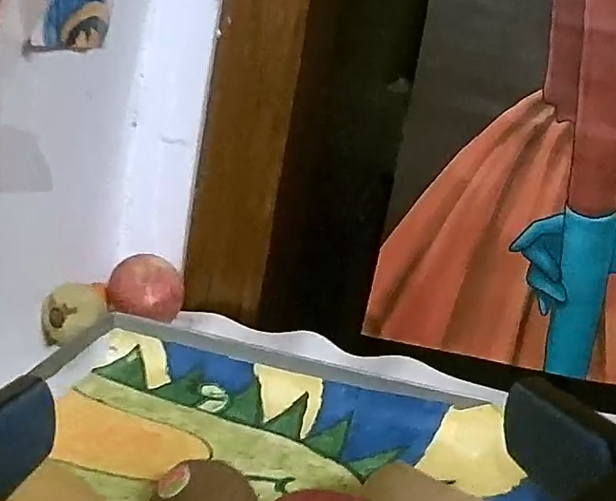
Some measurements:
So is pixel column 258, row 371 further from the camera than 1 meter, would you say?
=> No.
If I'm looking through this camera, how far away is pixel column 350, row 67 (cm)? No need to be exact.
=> 80 centimeters.
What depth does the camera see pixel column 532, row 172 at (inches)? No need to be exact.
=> 32 inches.
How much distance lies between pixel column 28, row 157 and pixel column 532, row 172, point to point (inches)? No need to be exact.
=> 23 inches.
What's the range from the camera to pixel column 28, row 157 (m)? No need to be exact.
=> 0.46 meters.
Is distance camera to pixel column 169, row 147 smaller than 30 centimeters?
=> No.
